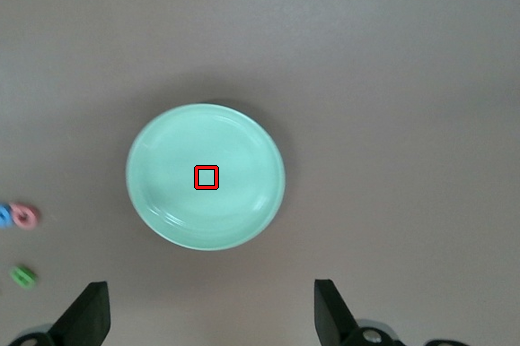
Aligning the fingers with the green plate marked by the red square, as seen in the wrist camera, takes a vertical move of 0.1 inches up.
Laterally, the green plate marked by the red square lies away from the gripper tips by 1.0 inches to the left.
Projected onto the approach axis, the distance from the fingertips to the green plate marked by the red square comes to 11.8 inches.
